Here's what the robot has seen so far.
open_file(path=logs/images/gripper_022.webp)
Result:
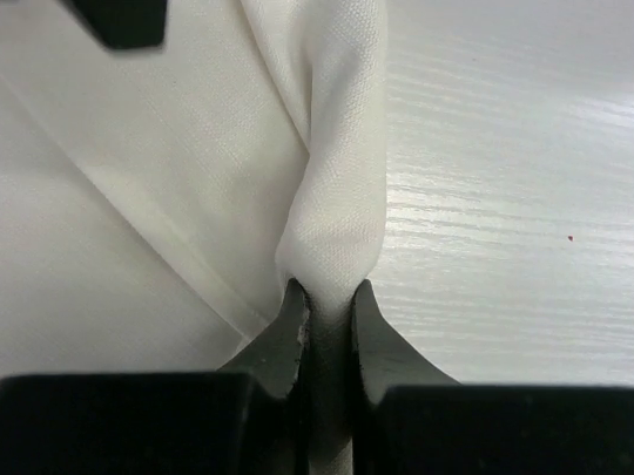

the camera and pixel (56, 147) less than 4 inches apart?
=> no
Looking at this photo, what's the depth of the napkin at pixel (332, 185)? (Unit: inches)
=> Estimated at 5.7 inches.
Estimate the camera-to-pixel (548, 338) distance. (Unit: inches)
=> It's 6.6 inches away.
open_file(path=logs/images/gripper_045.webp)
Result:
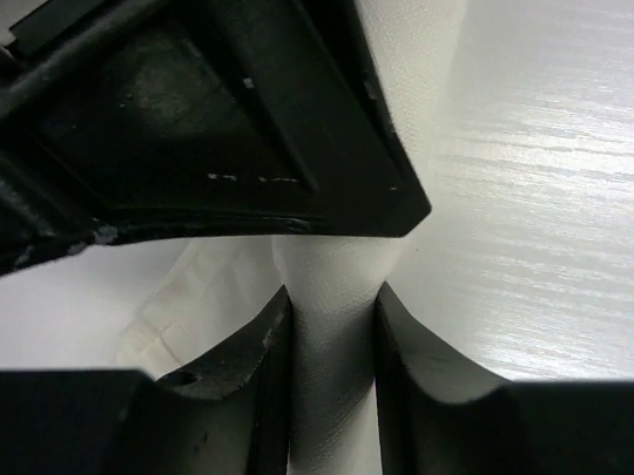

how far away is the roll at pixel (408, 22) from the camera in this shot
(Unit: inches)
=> I'd say 4.6 inches.
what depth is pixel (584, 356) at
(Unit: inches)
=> I'd say 5.5 inches.
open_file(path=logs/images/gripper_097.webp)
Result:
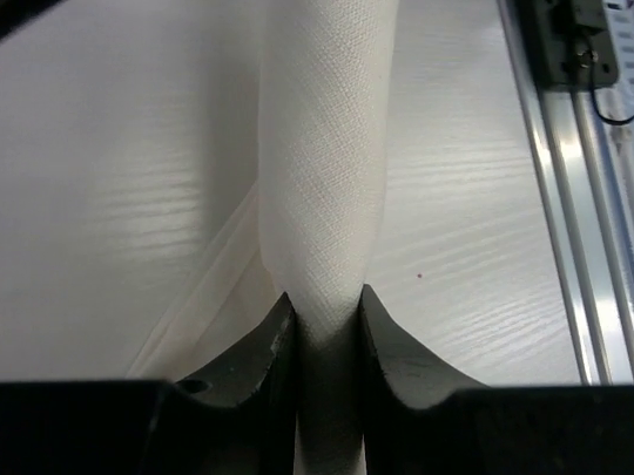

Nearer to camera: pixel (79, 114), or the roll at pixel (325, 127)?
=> Going with the roll at pixel (325, 127).
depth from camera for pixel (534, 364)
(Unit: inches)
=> 8.8 inches, roughly.
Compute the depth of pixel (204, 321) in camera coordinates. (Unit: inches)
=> Its depth is about 6.3 inches.
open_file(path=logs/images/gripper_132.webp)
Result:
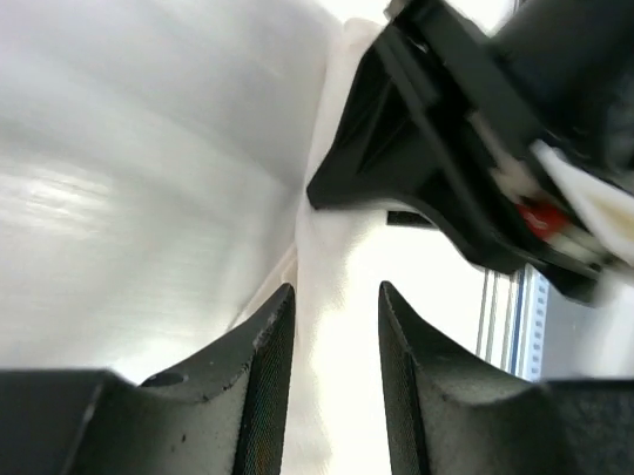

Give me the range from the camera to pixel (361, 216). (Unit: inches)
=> Close to 8.5 inches.
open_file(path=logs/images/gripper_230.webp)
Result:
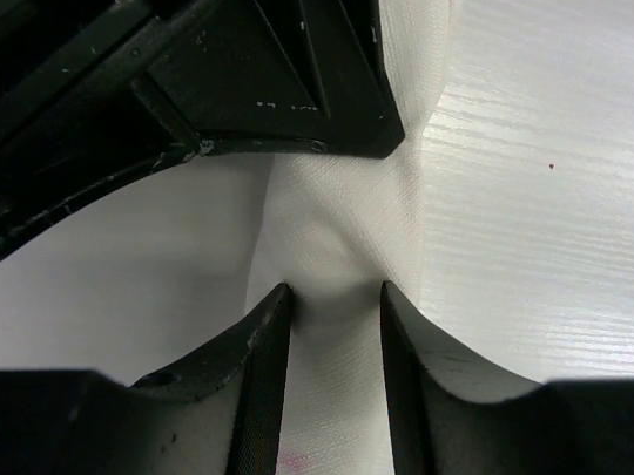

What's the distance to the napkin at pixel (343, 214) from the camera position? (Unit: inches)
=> The napkin at pixel (343, 214) sits about 5.9 inches away.
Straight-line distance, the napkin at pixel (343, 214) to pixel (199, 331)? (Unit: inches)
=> I'd say 2.8 inches.
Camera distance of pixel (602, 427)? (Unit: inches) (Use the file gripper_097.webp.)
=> Close to 1.2 inches.
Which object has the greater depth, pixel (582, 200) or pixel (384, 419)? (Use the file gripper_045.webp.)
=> Farther: pixel (582, 200)
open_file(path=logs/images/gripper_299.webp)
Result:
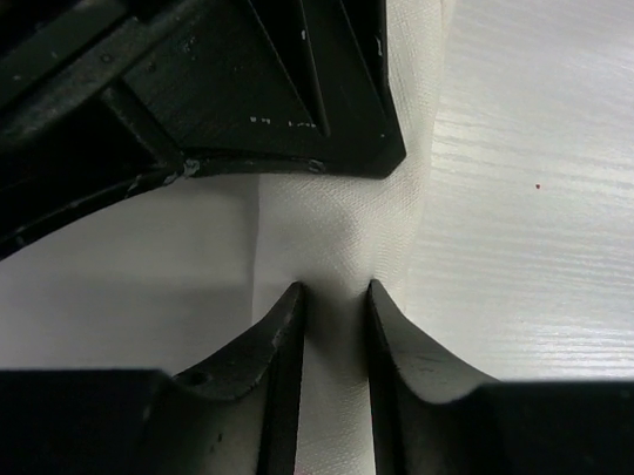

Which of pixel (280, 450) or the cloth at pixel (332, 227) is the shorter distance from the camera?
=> Pixel (280, 450).
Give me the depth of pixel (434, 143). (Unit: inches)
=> 6.7 inches from the camera.
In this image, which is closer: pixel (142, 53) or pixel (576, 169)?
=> Pixel (142, 53), it seems.
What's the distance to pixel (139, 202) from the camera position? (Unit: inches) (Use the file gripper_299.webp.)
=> It's 6.0 inches away.
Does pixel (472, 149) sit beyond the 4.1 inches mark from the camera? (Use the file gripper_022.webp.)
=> yes
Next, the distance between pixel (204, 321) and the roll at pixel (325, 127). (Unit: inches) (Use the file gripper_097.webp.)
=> Just about 3.1 inches.
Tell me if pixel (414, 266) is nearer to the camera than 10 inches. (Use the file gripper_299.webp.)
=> yes
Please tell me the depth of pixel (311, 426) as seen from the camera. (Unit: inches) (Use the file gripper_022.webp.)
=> Its depth is about 4.7 inches.
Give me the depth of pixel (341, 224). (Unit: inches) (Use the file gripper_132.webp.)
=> 8.4 inches from the camera.
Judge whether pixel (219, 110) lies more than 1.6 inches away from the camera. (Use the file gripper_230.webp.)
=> yes
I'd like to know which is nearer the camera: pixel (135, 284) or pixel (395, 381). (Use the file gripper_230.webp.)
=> Pixel (395, 381) is closer.
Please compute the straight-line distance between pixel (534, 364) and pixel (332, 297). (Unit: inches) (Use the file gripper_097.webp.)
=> Looks like 6.0 inches.
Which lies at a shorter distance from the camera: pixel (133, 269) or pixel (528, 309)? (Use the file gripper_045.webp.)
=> Looks like pixel (528, 309).
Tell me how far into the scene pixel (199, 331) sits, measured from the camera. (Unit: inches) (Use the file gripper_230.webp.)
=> Roughly 6.8 inches.
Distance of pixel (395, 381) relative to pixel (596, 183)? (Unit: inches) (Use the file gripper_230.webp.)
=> About 5.5 inches, straight-line.
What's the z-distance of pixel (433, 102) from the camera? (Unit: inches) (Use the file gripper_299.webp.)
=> That's 6.2 inches.
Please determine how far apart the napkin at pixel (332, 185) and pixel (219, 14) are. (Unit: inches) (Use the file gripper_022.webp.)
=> About 2.9 inches apart.
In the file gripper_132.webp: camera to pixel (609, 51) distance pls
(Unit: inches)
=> Close to 4.3 inches.
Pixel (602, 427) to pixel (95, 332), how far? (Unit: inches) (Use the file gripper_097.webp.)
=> I get 5.7 inches.
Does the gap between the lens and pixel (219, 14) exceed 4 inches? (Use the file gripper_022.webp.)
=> yes
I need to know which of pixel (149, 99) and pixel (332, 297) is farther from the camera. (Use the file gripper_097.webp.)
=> I think pixel (149, 99).
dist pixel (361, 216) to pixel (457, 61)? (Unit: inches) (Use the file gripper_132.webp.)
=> They're about 3.9 inches apart.
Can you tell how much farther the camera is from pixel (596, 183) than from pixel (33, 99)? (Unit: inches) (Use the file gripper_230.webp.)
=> By about 4.7 inches.
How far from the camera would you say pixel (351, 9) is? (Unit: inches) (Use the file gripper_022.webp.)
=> Around 6.0 inches.
